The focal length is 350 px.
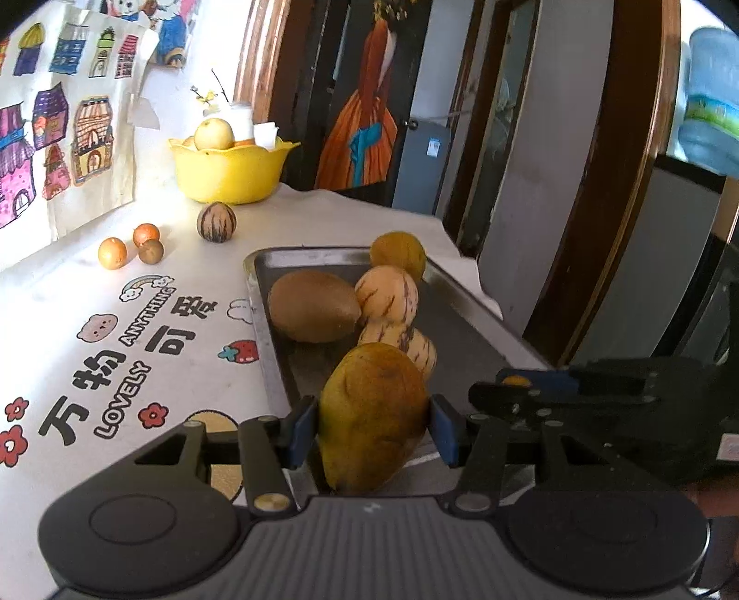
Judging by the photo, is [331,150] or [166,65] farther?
[331,150]

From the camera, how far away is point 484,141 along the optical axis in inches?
81.44

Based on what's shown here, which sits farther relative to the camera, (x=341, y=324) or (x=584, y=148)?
(x=584, y=148)

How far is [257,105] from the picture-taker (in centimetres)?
50.9

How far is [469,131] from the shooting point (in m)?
2.082

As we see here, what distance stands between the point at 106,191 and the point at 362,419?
1.391 ft

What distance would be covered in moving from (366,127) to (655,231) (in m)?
0.932

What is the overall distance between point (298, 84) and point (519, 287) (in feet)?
3.674

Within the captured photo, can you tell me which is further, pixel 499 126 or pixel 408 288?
pixel 499 126

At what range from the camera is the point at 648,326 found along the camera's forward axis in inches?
22.01

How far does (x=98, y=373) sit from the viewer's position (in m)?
0.166

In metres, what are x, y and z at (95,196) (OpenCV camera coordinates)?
(-0.330, -0.146, 0.287)

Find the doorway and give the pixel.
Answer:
(505, 115)

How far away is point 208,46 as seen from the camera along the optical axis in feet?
1.336

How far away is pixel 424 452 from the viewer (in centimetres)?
17.5

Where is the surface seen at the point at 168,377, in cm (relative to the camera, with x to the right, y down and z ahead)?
(-12.6, 3.6, 18.2)

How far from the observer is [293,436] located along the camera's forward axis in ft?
0.333

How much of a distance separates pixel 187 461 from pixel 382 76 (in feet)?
4.136
